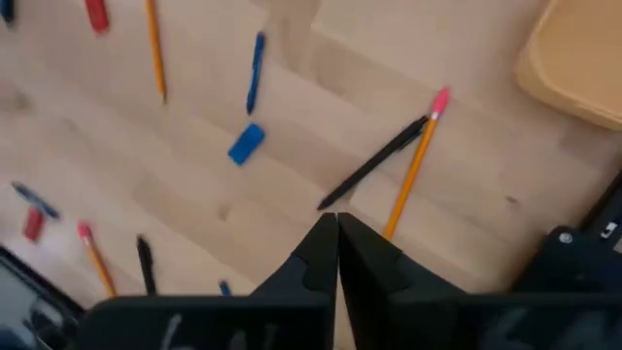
left or right of the gripper, the yellow bin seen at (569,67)?
Answer:
Right
Give the distance from the end effector fingertips to the black pen seen at (411,132). (in cm)
Answer:
22.0 cm
How long is a straight line from the fingertips to the thin orange wooden pencil seen at (158,69) in cm?
Answer:
35.3 cm
Please report the distance between the lens and the yellow bin. (in cm)
Answer:
26.6 cm
What is the up/down distance the TCP must travel in the tool frame to align with the yellow bin in cm?
Answer:
4.7 cm up
